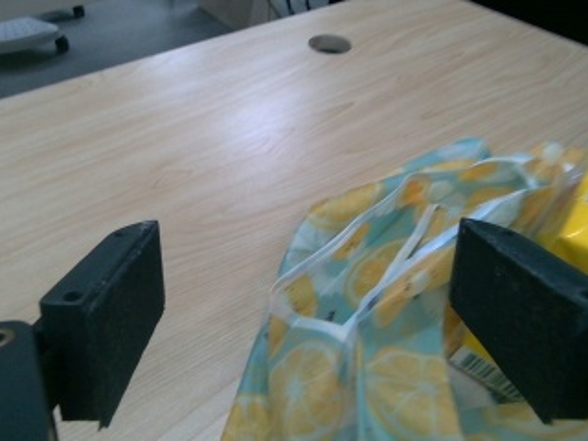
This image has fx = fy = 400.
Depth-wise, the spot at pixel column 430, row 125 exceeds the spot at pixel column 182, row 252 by 0.110 m.
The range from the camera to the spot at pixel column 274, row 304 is 0.209 m.
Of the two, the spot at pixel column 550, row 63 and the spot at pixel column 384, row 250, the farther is the spot at pixel column 550, row 63.
